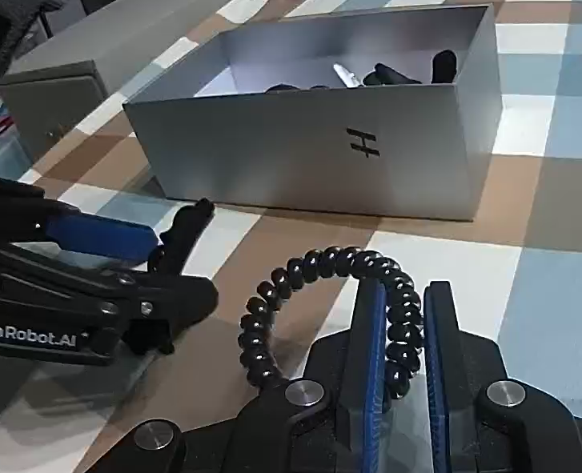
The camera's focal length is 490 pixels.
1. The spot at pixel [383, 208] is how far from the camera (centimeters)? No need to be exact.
21 centimetres
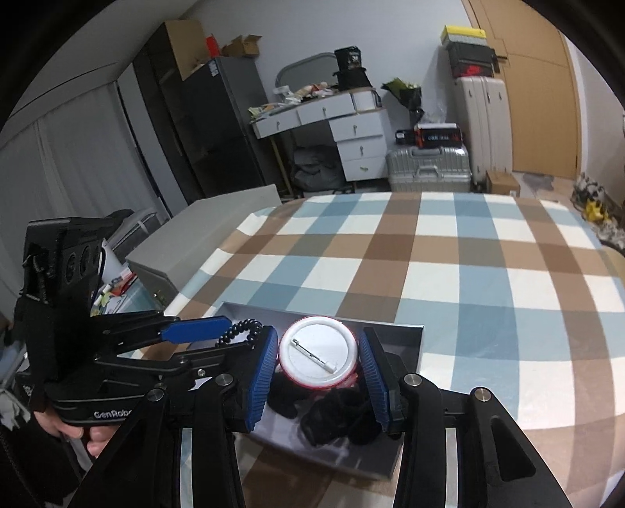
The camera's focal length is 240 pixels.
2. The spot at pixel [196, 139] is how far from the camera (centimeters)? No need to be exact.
183 centimetres
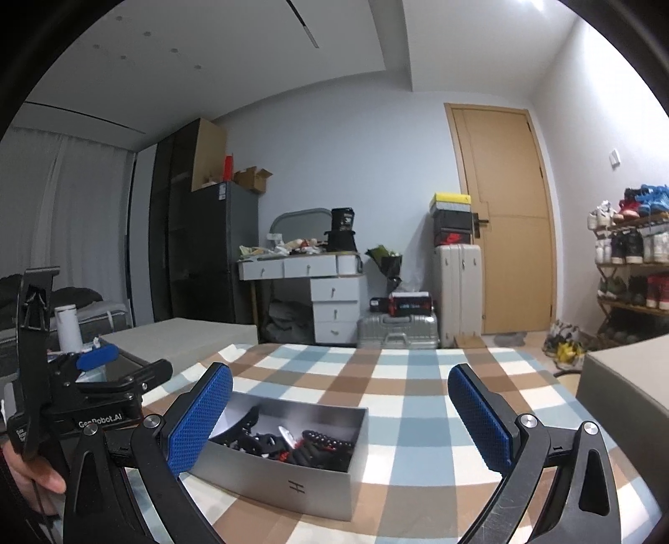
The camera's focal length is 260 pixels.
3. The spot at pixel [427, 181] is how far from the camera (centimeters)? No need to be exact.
194 centimetres
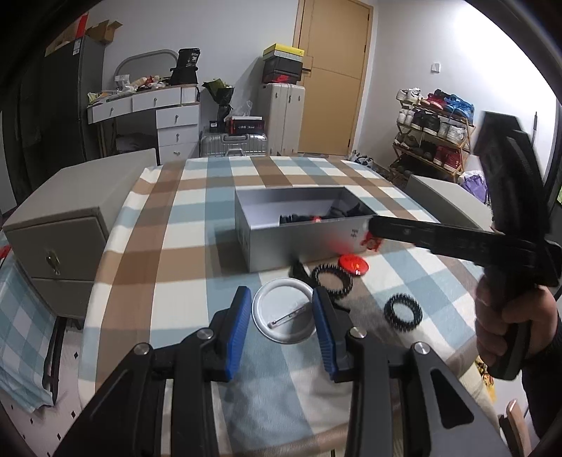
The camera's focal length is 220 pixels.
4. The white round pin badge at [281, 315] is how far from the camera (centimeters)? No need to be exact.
12 centimetres
